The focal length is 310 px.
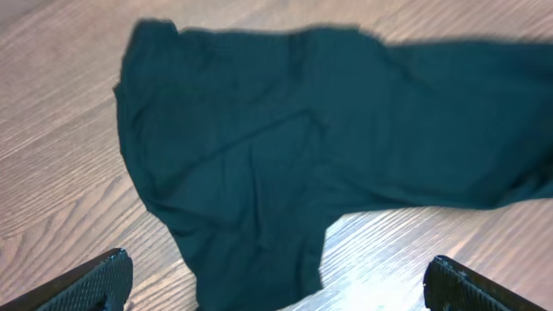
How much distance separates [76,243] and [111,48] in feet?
0.799

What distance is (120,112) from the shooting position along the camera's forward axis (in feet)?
1.200

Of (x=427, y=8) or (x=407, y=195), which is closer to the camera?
(x=407, y=195)

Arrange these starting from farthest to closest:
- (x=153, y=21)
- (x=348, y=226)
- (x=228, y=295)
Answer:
1. (x=153, y=21)
2. (x=348, y=226)
3. (x=228, y=295)

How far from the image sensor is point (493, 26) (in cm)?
42.5

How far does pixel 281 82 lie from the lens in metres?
0.368

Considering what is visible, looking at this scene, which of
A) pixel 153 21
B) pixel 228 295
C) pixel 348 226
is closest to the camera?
pixel 228 295

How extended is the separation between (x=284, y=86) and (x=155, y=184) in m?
0.182

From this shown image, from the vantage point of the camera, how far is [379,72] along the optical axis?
0.384 meters

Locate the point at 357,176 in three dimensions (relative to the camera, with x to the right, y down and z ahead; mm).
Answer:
(94, 24, 357)

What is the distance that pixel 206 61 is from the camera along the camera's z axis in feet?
1.252

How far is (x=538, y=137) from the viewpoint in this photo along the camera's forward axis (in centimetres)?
38.2

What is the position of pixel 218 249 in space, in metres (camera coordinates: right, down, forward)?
(-0.064, 0.103, 0.342)

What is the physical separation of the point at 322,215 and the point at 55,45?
400 mm

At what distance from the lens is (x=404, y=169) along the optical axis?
366mm

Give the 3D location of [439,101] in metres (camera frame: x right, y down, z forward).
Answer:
(0.205, -0.067, 0.384)

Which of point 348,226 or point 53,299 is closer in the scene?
point 53,299

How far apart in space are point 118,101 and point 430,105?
0.380 metres

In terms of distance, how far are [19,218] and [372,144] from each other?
41.3 centimetres

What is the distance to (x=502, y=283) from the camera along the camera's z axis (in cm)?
35.1

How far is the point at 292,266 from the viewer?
1.126ft

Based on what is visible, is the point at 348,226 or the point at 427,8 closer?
the point at 348,226

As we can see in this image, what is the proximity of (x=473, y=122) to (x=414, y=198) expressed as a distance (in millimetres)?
128
